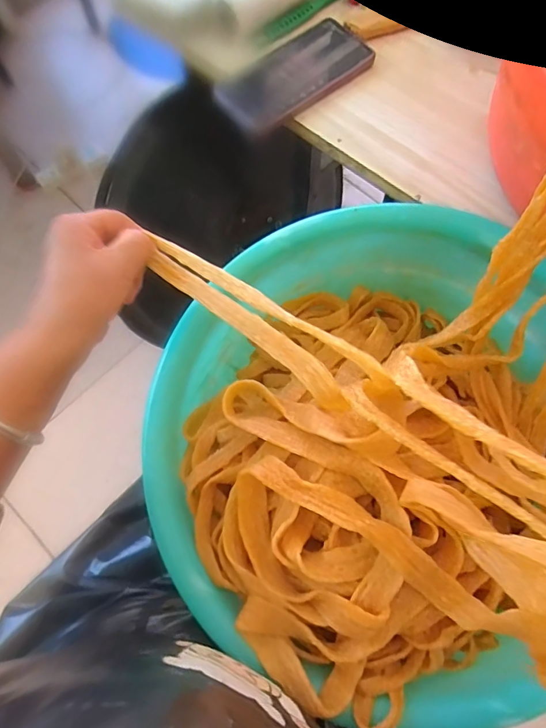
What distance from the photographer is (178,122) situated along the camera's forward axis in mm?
701

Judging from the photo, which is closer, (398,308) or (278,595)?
(278,595)

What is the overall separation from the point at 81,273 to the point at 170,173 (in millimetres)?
518

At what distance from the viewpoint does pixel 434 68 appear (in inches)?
19.40

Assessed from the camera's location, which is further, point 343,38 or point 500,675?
point 343,38

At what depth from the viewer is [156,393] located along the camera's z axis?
415 millimetres

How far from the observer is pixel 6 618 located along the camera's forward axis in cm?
43.8

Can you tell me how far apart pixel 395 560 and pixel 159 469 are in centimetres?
21.3

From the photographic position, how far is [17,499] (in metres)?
1.059

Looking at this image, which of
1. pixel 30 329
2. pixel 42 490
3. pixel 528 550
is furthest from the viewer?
pixel 42 490

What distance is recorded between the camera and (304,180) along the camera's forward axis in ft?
2.448

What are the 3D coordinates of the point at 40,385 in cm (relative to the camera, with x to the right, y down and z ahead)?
(-15.8, 1.5, 31.0)

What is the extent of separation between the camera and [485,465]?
36.2cm

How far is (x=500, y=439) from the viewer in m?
0.208

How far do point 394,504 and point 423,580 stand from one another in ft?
0.189

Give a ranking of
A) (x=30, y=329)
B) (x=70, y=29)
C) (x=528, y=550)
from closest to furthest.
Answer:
(x=528, y=550) → (x=30, y=329) → (x=70, y=29)

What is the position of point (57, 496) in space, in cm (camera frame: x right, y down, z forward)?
(-52.5, 32.2, 111.1)

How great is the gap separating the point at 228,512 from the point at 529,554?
22.2 cm

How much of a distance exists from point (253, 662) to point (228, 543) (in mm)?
86

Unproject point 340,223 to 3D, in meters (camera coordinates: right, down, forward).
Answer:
(0.064, -0.132, 0.429)

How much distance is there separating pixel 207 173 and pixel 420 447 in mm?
671

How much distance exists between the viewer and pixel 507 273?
1.127 feet

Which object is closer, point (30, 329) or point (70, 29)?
point (30, 329)
